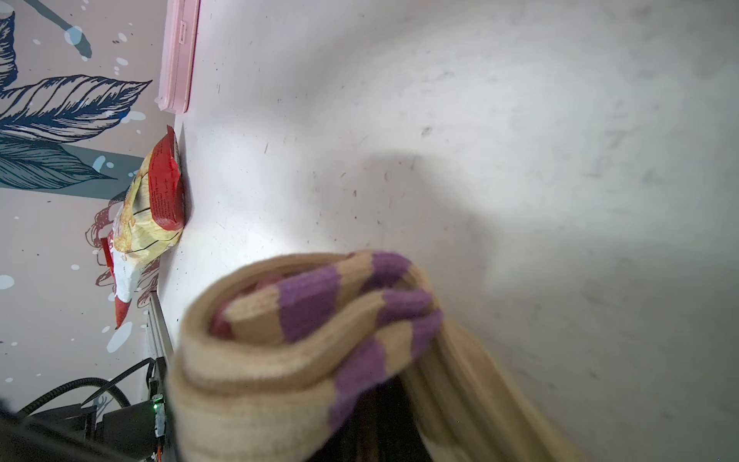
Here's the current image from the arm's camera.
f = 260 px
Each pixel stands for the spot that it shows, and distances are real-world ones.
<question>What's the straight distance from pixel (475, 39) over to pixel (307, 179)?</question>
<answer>Around 9.4cm.</answer>
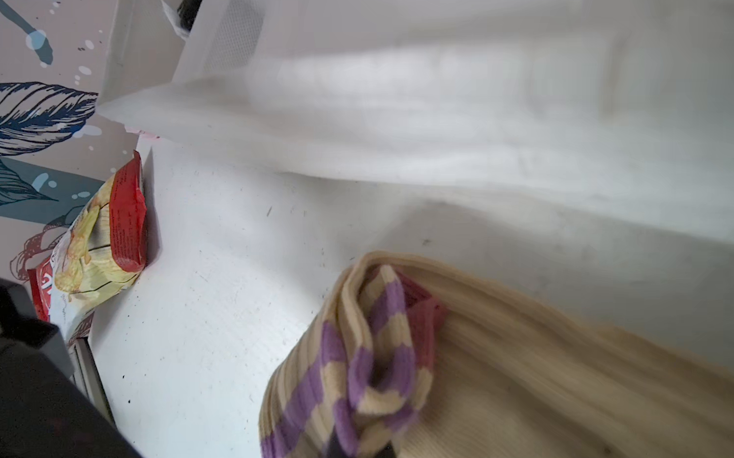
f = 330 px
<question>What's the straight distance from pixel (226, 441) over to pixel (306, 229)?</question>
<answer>Around 15.2cm.</answer>
